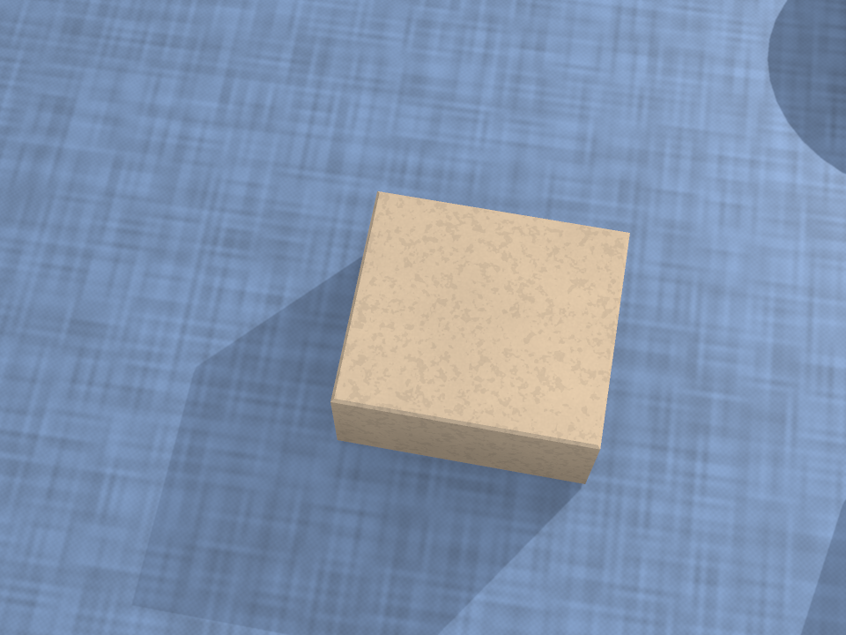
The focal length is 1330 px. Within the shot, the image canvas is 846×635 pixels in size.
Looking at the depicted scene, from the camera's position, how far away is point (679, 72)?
0.418 m

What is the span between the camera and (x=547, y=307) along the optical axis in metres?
0.350

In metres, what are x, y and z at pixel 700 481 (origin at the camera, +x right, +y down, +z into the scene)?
(0.076, 0.045, 0.367)

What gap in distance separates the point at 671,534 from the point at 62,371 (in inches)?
6.93

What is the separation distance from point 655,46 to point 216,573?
211 millimetres

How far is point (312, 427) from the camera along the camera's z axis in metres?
0.372

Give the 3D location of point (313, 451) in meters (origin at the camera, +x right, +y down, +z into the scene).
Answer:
(-0.030, 0.037, 0.370)

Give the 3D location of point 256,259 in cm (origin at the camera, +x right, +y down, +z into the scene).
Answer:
(-4.9, -1.7, 39.2)

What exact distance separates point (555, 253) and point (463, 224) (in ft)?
0.085

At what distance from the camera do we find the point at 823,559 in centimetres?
35.9

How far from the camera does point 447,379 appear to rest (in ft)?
1.122

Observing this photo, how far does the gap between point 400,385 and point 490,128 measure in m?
0.105

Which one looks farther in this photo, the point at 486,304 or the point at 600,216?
the point at 600,216

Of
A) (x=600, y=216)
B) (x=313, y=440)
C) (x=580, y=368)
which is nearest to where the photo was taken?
(x=580, y=368)

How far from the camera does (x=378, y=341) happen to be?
1.135 feet

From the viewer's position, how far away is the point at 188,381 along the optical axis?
377mm

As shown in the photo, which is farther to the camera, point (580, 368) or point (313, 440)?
point (313, 440)

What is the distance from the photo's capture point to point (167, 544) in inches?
14.15

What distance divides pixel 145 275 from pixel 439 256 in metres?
0.092

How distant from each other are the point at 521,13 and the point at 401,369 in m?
0.143

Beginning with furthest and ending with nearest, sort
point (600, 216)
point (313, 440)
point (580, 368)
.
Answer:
point (600, 216)
point (313, 440)
point (580, 368)

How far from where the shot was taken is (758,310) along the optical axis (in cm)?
38.7
